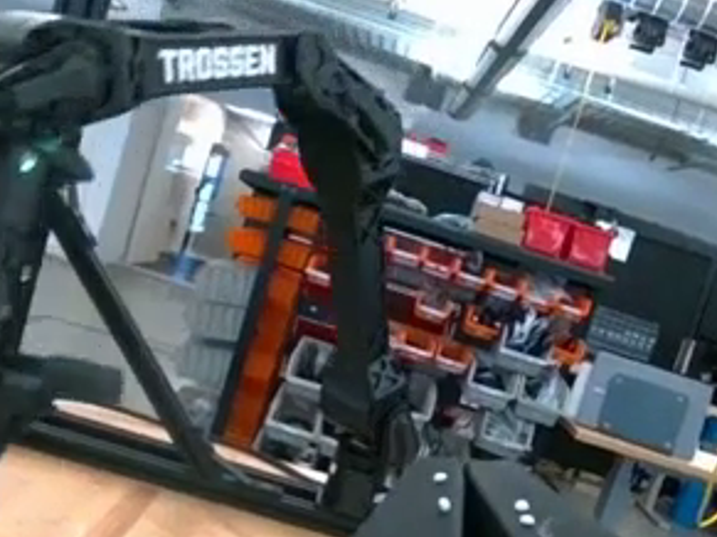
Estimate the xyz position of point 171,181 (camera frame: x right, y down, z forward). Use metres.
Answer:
(-1.057, -0.485, 4.612)

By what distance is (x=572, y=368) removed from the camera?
2315 mm

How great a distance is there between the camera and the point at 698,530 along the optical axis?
334.9 cm

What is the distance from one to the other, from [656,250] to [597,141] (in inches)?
36.13

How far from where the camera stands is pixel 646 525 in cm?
339.2

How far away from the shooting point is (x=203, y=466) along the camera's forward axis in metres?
0.75

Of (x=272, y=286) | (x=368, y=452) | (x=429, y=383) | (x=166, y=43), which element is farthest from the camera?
(x=272, y=286)

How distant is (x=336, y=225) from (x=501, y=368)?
5.520 feet

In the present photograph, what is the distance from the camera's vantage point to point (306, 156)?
25.05 inches

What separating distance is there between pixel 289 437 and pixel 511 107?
121.32 inches

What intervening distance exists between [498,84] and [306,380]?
296.5 centimetres

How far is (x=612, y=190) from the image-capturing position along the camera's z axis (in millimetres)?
4719

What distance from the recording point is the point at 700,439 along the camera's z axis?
7.802 ft

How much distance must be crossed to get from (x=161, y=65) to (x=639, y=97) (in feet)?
14.87

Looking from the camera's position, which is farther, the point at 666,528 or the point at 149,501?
the point at 666,528

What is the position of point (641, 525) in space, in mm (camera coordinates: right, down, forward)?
(1252, 1136, 3389)

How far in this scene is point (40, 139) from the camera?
0.43 metres

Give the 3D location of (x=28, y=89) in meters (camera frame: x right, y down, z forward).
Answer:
(-0.165, -0.088, 0.412)

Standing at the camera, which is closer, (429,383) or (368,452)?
(368,452)

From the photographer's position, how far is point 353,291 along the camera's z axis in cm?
67.9

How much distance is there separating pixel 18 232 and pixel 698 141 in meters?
4.73

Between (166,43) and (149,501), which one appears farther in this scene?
(149,501)

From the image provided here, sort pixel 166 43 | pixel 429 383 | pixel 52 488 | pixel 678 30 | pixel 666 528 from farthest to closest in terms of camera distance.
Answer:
1. pixel 678 30
2. pixel 666 528
3. pixel 429 383
4. pixel 52 488
5. pixel 166 43
